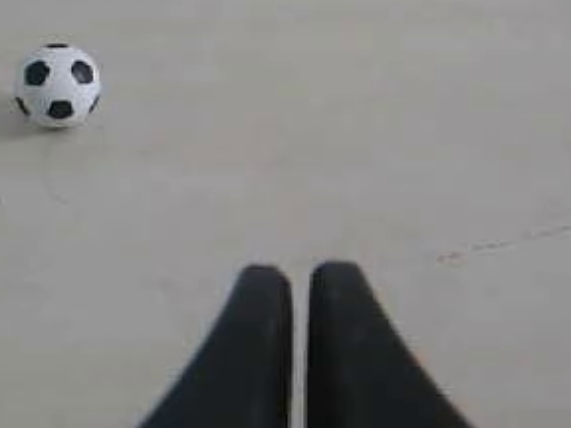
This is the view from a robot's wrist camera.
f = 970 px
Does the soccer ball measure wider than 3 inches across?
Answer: No.
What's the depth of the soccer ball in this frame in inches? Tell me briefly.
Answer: The z-distance from the camera to the soccer ball is 15.7 inches.
